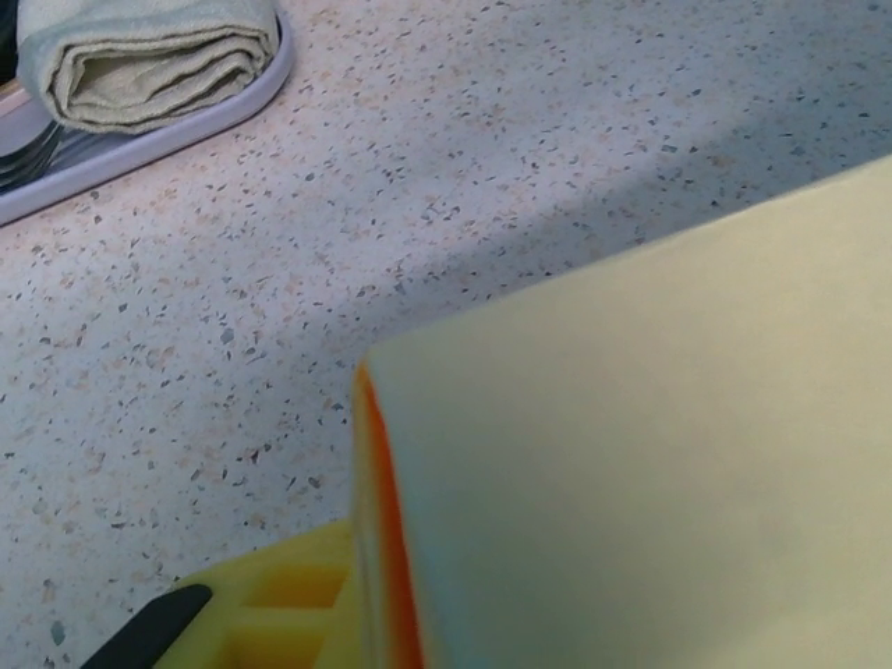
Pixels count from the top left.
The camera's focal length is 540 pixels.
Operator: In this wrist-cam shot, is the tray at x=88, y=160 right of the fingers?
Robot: nope
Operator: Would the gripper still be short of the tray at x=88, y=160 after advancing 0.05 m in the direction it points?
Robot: yep
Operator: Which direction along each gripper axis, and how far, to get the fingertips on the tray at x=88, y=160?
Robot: 0.124 m to the left / 0.042 m up / 0.119 m forward
